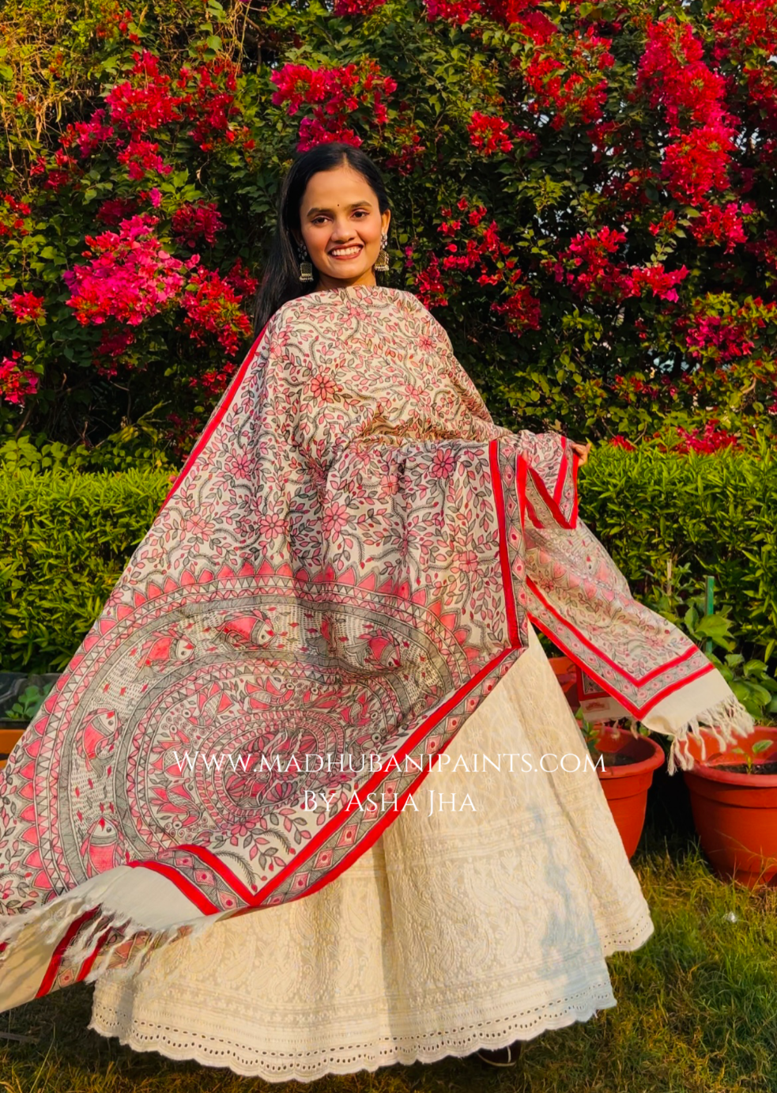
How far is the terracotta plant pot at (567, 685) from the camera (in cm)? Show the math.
Endpoints: (551, 657), (575, 709)
Real span ~ 19.5 cm
Span in pixels = sqrt((575 - 551)**2 + (709 - 657)**2) = 57 px
Focal length ~ 990 px
Depth = focal length * real span / span in pixels = 990 * 19.5 / 57 = 338.7 cm
